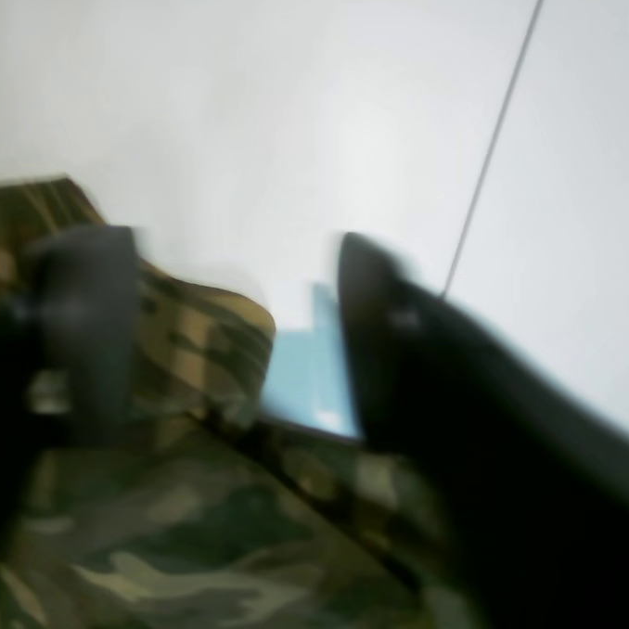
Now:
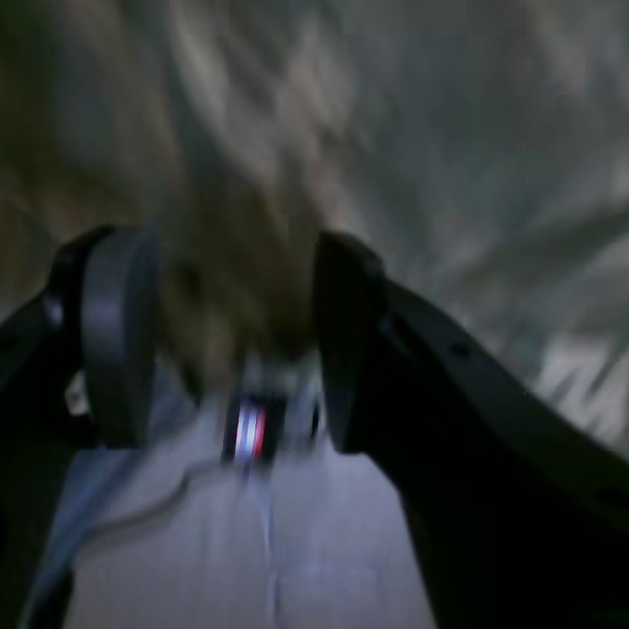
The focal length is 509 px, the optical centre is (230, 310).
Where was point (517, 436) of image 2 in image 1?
on the gripper
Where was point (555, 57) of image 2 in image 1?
out of view
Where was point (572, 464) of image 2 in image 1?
on the gripper
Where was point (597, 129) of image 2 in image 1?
out of view
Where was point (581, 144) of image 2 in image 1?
out of view
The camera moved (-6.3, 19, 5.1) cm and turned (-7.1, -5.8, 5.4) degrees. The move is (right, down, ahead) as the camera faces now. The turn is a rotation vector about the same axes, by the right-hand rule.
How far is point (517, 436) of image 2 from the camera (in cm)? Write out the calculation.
Same point in image 1: it moves with the camera, so can't triangulate
Depth ≈ 6.0 cm
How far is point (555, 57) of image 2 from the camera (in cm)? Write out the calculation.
Same point in image 1: out of view, so can't triangulate
Depth ≈ 15.7 cm
